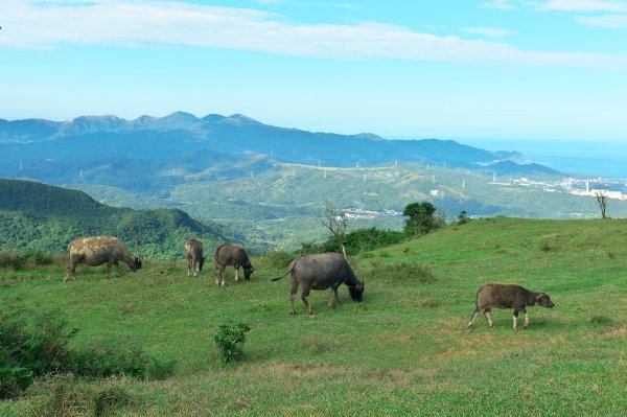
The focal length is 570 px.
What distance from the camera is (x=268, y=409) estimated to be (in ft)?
33.1

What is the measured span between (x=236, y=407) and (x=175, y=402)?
1179mm

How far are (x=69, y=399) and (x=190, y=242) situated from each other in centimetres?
1984

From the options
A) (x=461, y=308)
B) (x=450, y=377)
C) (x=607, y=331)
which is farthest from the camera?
(x=461, y=308)

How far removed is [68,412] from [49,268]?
25.4 meters

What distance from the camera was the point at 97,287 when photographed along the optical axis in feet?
88.3

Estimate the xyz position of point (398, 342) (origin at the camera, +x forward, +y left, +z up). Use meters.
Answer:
(17.41, -2.58, -4.05)

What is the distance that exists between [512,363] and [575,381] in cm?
226

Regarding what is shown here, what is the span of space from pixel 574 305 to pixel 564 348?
6679 mm

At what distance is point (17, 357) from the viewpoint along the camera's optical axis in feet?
44.4

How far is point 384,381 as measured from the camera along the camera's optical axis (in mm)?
12188

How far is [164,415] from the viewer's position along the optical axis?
32.6 feet

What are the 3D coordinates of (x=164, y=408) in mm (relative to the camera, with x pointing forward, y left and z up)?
(10273, 2664, -3571)

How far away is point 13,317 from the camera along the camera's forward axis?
1464cm

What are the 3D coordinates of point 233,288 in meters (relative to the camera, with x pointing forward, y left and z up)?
(26.14, 3.64, -3.66)

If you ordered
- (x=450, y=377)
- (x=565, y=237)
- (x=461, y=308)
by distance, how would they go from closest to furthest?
(x=450, y=377), (x=461, y=308), (x=565, y=237)

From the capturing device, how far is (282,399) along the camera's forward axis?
10.7 meters

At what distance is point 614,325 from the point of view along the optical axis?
17.9 m

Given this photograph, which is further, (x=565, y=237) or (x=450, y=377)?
(x=565, y=237)

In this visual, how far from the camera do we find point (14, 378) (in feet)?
40.2

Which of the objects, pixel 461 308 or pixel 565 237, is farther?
pixel 565 237

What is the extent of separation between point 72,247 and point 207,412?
2264cm

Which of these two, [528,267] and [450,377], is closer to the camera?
[450,377]
